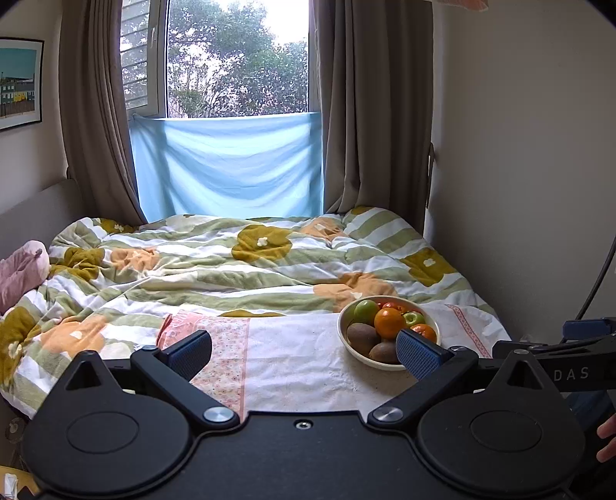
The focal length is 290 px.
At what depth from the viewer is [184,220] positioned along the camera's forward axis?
1.41 meters

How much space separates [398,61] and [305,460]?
1.66 m

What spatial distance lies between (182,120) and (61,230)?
0.93 metres

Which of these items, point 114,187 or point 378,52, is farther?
point 114,187

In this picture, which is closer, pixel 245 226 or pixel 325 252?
pixel 325 252

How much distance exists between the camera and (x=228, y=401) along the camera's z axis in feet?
1.32

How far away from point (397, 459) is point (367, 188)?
1.46 meters

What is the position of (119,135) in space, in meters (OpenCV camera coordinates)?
(-1.041, -0.743, 1.250)

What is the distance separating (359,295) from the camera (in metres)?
0.94

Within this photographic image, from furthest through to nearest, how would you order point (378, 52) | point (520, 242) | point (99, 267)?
point (378, 52)
point (99, 267)
point (520, 242)

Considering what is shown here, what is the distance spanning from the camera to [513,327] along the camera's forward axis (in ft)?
3.01

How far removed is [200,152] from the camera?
59.90 inches

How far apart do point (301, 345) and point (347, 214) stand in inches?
43.07

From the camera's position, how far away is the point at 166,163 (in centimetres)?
152.0

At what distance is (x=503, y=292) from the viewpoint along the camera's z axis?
987mm

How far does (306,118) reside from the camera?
58.61 inches

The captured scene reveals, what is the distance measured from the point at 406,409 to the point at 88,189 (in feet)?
6.23

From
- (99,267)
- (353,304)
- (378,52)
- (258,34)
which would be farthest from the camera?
(258,34)

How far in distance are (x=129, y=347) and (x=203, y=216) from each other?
0.85 m

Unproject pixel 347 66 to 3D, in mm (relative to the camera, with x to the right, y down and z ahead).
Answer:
(212, -968, 1129)

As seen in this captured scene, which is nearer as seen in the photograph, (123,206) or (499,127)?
(499,127)

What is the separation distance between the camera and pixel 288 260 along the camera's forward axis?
1.09 m

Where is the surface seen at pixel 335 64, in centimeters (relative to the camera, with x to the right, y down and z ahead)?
(15.5, -99.7, 114.7)
